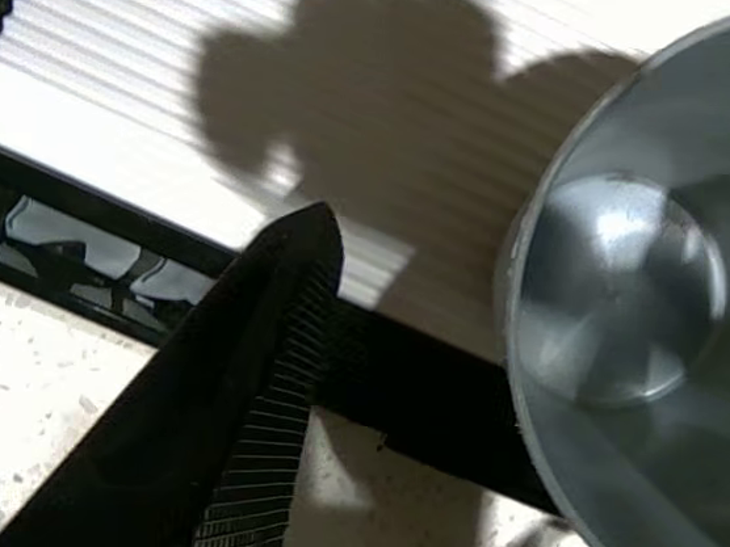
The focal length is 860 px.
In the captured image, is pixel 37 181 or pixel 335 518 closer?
pixel 37 181

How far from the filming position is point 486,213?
0.206m

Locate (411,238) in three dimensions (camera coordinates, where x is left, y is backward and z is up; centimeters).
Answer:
(-1.2, -20.8, 0.8)

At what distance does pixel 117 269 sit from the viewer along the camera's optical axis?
0.823 feet

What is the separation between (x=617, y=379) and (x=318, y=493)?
12.6 centimetres

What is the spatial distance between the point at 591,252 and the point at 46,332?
0.171 metres

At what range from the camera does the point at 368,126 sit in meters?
0.209

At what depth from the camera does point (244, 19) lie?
8.31 inches

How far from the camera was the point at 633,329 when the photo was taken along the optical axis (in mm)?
184

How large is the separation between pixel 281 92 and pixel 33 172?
5.8 centimetres

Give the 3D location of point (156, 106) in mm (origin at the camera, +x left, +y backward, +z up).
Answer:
(47, -212, 39)

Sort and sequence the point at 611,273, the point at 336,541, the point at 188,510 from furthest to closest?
the point at 336,541
the point at 611,273
the point at 188,510

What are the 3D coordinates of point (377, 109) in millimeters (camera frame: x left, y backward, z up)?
(-4, -209, 39)

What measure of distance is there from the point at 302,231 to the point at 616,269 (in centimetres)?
12.1

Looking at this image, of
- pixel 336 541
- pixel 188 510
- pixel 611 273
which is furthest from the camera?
pixel 336 541

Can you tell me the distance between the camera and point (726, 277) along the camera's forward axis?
180mm

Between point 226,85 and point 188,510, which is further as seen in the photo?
point 226,85

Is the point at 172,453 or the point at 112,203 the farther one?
the point at 112,203

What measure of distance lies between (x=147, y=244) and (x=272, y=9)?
0.062 meters

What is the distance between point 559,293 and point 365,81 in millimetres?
69

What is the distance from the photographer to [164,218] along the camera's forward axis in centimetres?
21.2

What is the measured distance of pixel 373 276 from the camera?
209mm

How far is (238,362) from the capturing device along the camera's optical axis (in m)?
0.076
